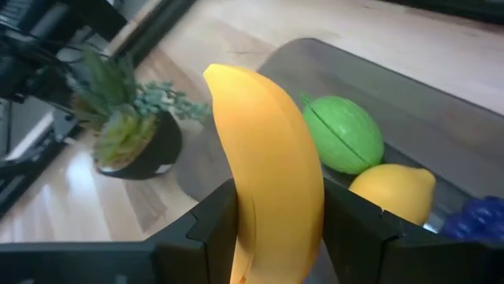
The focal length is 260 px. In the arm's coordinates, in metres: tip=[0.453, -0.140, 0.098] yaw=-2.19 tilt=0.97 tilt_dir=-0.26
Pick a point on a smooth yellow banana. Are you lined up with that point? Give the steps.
Smooth yellow banana: at (271, 189)
Where the gripper would land if lowered straight down: (277, 187)
Gap right in the image ~ 0.007 m (as if seen from straight overhead; perspective puts the point's pixel left of the landing spot)
Gap up in the image ~ -0.010 m
Image right, in the arm's axes = (cos(yaw), sin(yaw)) = (cos(-2.19), sin(-2.19)) = (-0.580, -0.814)
Image up, in the arm's axes = (-sin(yaw), cos(yaw)) = (0.814, -0.580)
Move = gap right * image right + gap up * image up = 0.007 * (-0.580, -0.814) + (-0.010) * (0.814, -0.580) = (-0.012, 0.000) m
Goal = tip + move = (0.453, -0.140) + (-0.012, 0.000) = (0.441, -0.140) m
Distance to move = sqrt((-0.012)**2 + 0.000**2) = 0.012 m
Lined up (within 0.02 m)? 0.012 < 0.02, so yes
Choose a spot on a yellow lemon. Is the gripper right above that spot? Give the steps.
Yellow lemon: at (393, 193)
Where the gripper would land if lowered straight down: (277, 187)
Gap right in the image ~ 0.046 m
Gap up in the image ~ 0.011 m (as if seen from straight overhead; perspective puts the point's pixel below the landing spot)
Image right, in the arm's axes = (cos(yaw), sin(yaw)) = (cos(-2.19), sin(-2.19)) = (-0.580, -0.814)
Image up, in the arm's axes = (-sin(yaw), cos(yaw)) = (0.814, -0.580)
Move = gap right * image right + gap up * image up = 0.046 * (-0.580, -0.814) + 0.011 * (0.814, -0.580) = (-0.018, -0.044) m
Goal = tip + move = (0.453, -0.140) + (-0.018, -0.044) = (0.435, -0.184) m
Distance to move = sqrt((-0.018)**2 + (-0.044)**2) = 0.048 m
Lined up (within 0.02 m)? 0.048 >= 0.02, so no
